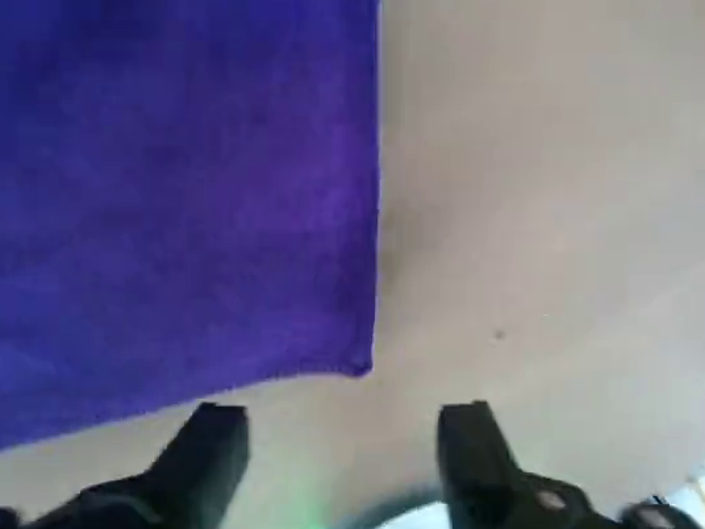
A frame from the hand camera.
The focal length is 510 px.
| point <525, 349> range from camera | 344 mm |
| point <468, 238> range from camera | 264 mm |
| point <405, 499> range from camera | 413 mm |
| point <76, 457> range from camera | 266 mm |
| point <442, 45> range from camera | 198 mm |
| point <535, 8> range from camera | 201 mm |
